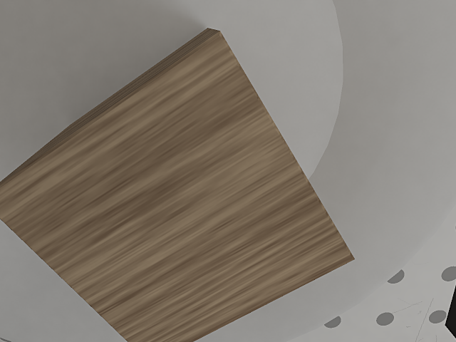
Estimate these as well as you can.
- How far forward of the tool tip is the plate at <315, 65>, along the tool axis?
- I'd say 2.4 inches.
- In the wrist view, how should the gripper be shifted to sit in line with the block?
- Translate 0.3 inches left and 1.0 inches up.
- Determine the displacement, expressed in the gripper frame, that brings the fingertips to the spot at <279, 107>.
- Go 0.9 inches right, 1.3 inches up and 2.4 inches forward.
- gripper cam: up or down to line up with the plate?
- Up, in the image.
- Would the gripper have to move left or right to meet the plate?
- Right, I think.
